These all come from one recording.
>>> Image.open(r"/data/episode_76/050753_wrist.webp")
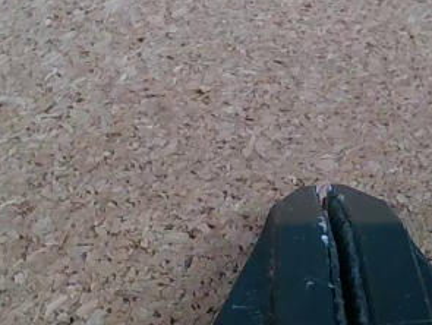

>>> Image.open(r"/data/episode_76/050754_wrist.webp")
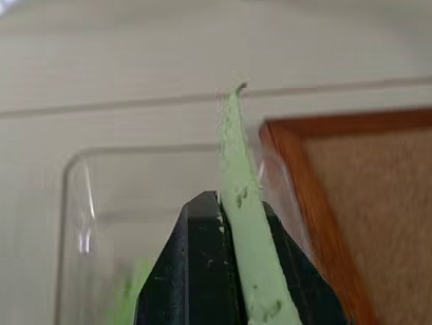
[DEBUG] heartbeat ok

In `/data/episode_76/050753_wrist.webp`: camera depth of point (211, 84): 12.8 centimeters
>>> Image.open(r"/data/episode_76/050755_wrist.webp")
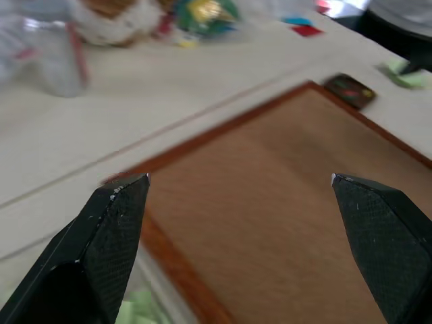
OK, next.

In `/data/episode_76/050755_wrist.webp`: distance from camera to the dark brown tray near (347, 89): 47.4 centimeters
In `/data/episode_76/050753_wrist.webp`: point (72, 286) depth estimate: 9.7 centimeters
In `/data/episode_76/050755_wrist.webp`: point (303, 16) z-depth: 69.1 centimeters
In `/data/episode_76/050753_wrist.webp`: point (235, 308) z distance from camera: 7.5 centimeters
